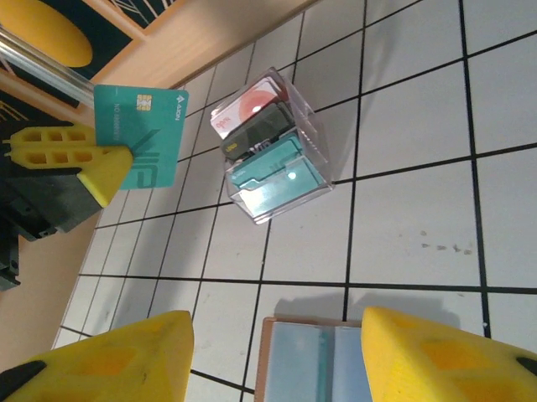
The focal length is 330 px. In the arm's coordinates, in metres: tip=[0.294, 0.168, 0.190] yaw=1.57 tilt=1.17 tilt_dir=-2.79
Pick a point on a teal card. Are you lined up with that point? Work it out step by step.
Teal card: at (152, 138)
Spot straight below the gripper: (454, 374)
Offset right in the image ≈ -0.099 m
Offset up in the image ≈ 0.134 m
Image right, in the arm's axes = (cos(yaw), sin(yaw)) = (cos(1.57), sin(1.57)) = (0.001, 1.000)
Image up, in the arm's axes = (-sin(yaw), cos(yaw)) = (-1.000, 0.001)
Move = offset right * image right + offset up * image up = -0.099 * (0.001, 1.000) + 0.134 * (-1.000, 0.001) = (-0.134, -0.099) m
Goal = tip + move = (0.294, 0.168) + (-0.134, -0.099) = (0.160, 0.069) m
Length of the move = sqrt((-0.134)^2 + (-0.099)^2) = 0.167 m
Lined up (within 0.02 m)? 0.167 >= 0.02, so no
